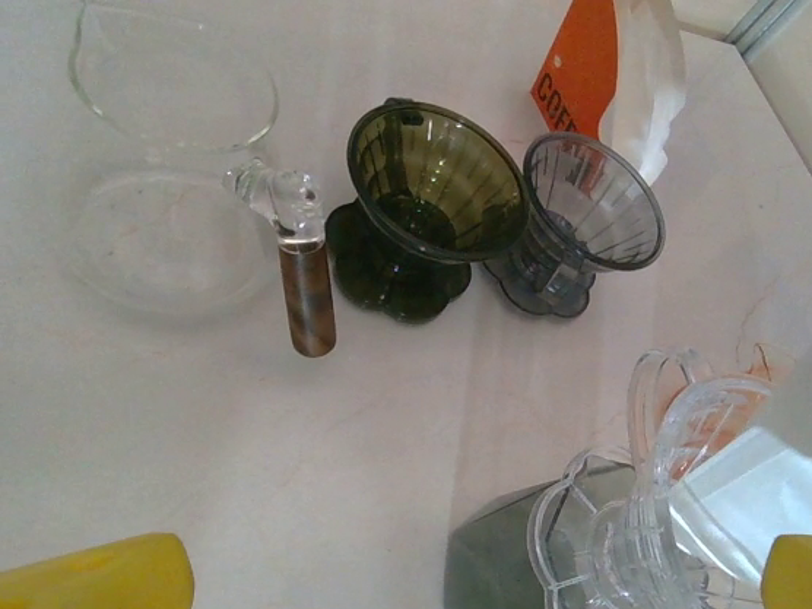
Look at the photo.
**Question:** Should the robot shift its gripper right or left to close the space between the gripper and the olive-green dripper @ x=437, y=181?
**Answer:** left

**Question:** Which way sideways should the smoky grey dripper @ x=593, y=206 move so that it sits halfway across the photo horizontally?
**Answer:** left

